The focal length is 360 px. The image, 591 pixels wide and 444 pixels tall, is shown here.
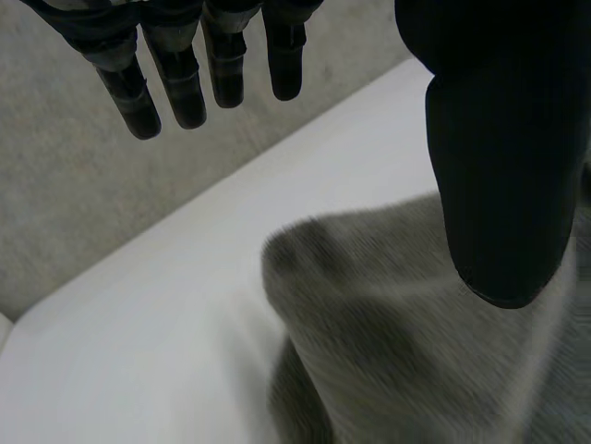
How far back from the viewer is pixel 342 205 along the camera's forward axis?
42.2 centimetres

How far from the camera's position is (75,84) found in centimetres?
60.3

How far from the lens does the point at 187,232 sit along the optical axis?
583 mm

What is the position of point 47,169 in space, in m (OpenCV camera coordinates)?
(-0.428, -0.095, 0.618)

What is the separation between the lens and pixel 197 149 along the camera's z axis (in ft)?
2.34

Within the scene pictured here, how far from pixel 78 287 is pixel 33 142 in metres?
0.25

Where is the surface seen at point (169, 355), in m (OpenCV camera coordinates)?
(-0.118, 0.122, 0.336)

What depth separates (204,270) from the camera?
1.466ft

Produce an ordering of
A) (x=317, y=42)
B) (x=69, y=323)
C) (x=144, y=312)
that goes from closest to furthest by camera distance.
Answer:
1. (x=144, y=312)
2. (x=69, y=323)
3. (x=317, y=42)

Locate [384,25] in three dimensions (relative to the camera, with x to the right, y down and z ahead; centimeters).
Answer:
(20.0, -45.2, 81.5)

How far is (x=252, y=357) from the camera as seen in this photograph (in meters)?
0.28

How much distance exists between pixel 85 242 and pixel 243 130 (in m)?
0.37

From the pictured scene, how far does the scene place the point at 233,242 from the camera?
47.4 centimetres

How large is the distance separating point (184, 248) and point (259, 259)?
0.601 ft

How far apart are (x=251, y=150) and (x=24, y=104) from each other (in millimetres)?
392

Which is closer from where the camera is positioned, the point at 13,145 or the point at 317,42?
the point at 13,145

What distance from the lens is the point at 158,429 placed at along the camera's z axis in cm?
26.8

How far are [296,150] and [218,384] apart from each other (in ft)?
1.57

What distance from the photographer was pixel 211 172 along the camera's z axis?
0.74 metres

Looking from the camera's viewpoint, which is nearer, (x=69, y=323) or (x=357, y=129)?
(x=69, y=323)

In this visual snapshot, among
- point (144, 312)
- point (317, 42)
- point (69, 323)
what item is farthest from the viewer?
point (317, 42)

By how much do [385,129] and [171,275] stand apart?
1.258 ft
